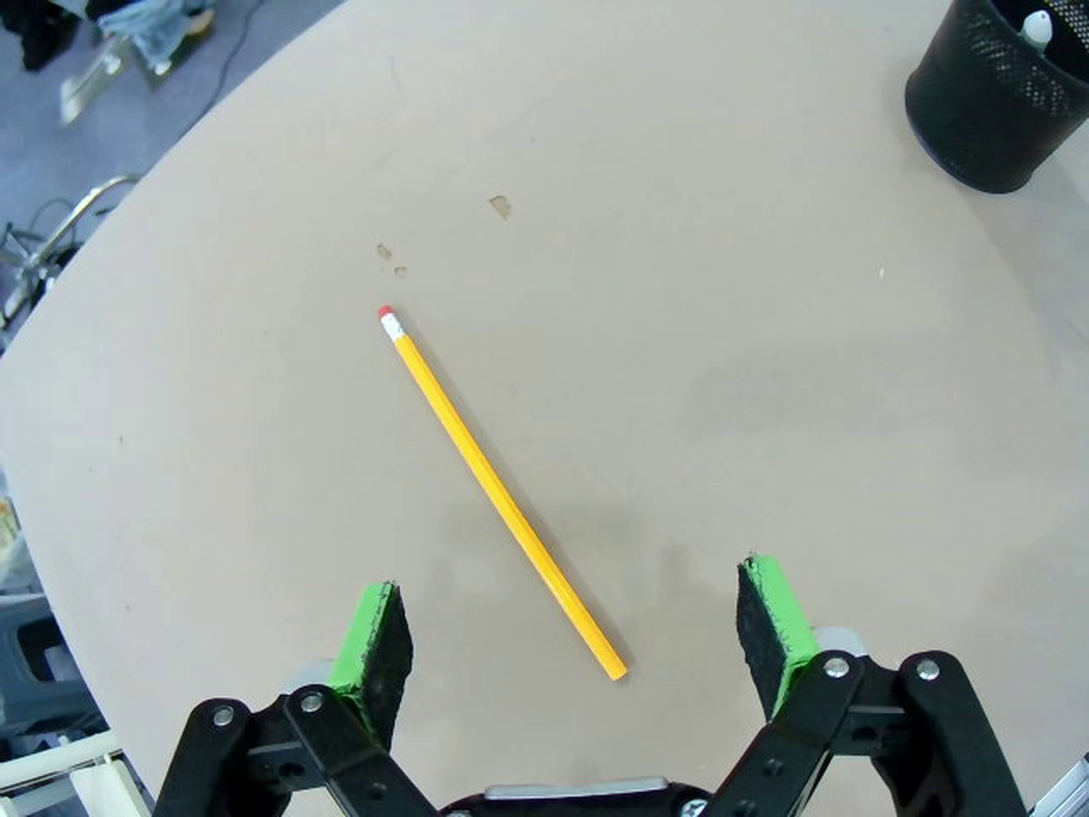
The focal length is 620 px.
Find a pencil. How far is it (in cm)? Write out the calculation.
Pixel: (497, 491)
Edges: (379, 309), (620, 678)
Apparent span = sqrt((620 - 379)^2 + (678 - 309)^2) = 441 px
Physical span ≈ 18.6 cm
Depth = focal length * physical span / apparent span = 620 * 18.6 / 441 = 26.1 cm
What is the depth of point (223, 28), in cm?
133.1
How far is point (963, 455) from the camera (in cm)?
22.1
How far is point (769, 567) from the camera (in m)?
0.129
